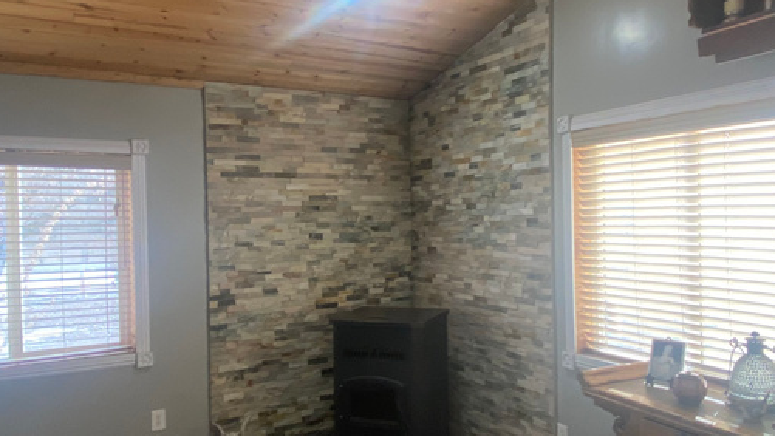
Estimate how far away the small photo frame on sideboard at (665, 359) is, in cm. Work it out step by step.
Opposite edges: (665, 338), (665, 387)
True span ~ 19.3 cm
Span in the image = 387 - 338 = 49 px
Focal length ~ 620 px
Distance from the camera = focal length * true span / span in the image = 620 * 19.3 / 49 = 244.2 cm
